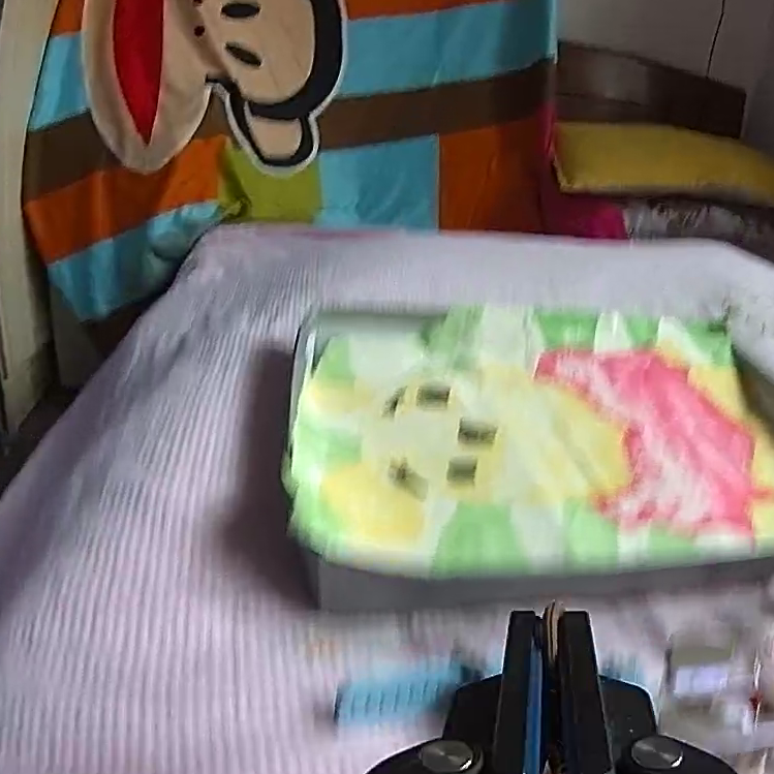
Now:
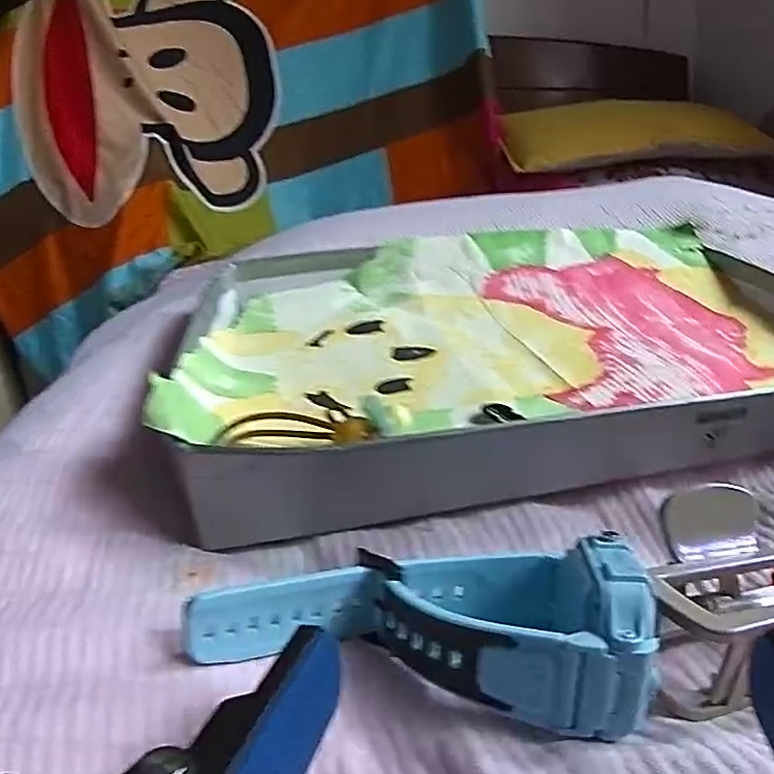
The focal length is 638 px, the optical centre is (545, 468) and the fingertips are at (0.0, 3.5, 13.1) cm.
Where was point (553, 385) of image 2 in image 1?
[592, 488]
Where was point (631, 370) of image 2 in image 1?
[656, 479]
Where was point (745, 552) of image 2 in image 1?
[721, 671]
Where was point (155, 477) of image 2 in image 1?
[274, 546]
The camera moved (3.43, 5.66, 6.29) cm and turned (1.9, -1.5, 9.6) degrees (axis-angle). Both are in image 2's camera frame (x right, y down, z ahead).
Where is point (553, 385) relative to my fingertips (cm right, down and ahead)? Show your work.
In image 1: (592, 488)
Lens distortion: small
Corrected for the turn = (592, 488) rotated by (-1.9, 1.5, -9.6) degrees = (613, 500)
Shift in y = 500 - 385 = 115 px
Pixels from centre = 500 - 468 = 32 px
Depth = (focal length * move down - pixels from centre * move ahead) / shift = (638 * 5.66 - 32 * 6.29) / 115 = (3611.08 - 201.28) / 115 = 3409.8 / 115 = 29.7 cm
Right of the camera = (x - centre x) * depth / focal length = (553 - 545) * 29.7 / 638 = 0.4 cm
Down from the camera = (y - centre y) * depth / focal length = (385 - 468) * 29.7 / 638 = -3.9 cm
Offset = (right, down, depth) - fingertips = (0.4, -3.9, 29.7) - (0.0, 3.5, 13.1) = (0.4, -7.4, 16.6) cm
Is that point where the fingertips would close? no
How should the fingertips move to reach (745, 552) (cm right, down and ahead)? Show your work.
In image 1: (721, 671)
Lens distortion: too large to triangulate
Estimated depth: about 17.3 cm
Right of the camera: about 5.7 cm
Down from the camera: about 2.4 cm
Offset = (right, down, depth) - fingertips = (5.7, 2.4, 17.3) - (0.0, 3.5, 13.1) = (5.7, -1.1, 4.2) cm
Is that point where the fingertips would close? no
